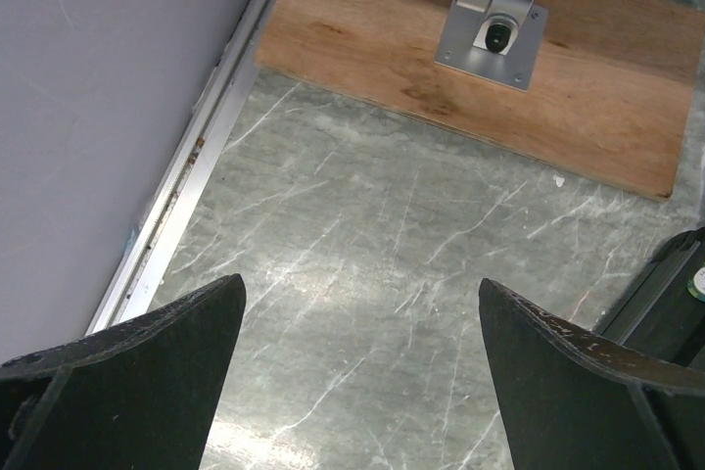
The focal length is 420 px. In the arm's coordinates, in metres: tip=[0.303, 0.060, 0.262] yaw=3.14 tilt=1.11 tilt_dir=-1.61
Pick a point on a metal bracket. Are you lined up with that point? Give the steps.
Metal bracket: at (494, 28)
Spot straight below the gripper: (348, 315)
Error right in the picture ≈ 0.127 m
Error up in the picture ≈ 0.258 m
Picture right, in the arm's axes = (cos(yaw), sin(yaw)) = (cos(3.14), sin(3.14)) = (-1.000, 0.002)
Picture up, in the arm's axes = (-sin(yaw), cos(yaw)) = (-0.002, -1.000)
Move = error right × picture right + error up × picture up = 0.127 × (-1.000, 0.002) + 0.258 × (-0.002, -1.000) = (-0.128, -0.258) m
Target = tip + move = (0.303, 0.060) + (-0.128, -0.258) = (0.175, -0.198) m
Distance to move = √((-0.128)² + (-0.258)²) = 0.288 m
Lined up (within 0.02 m)? 0.288 ≥ 0.02, so no
